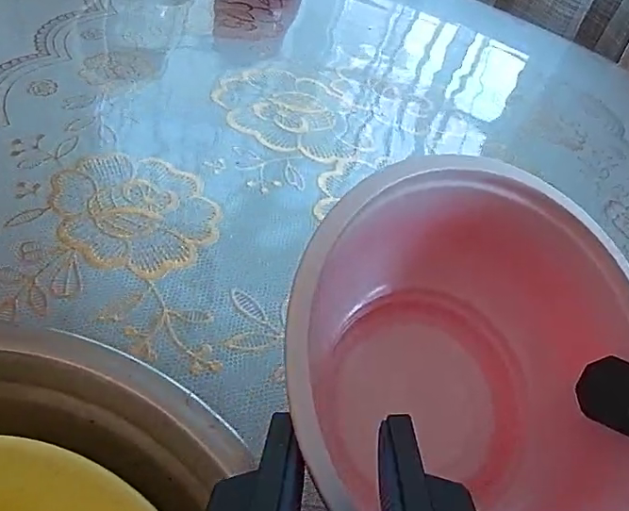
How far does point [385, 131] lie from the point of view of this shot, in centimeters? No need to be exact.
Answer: About 41 centimeters from the camera.
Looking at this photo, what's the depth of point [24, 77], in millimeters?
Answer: That's 338 millimeters.
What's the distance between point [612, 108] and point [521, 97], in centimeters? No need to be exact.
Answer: 18 centimeters
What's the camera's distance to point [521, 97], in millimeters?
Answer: About 544 millimeters from the camera.
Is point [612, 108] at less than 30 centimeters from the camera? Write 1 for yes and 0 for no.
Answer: 0
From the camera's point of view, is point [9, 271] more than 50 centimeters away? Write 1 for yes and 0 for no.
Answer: 0
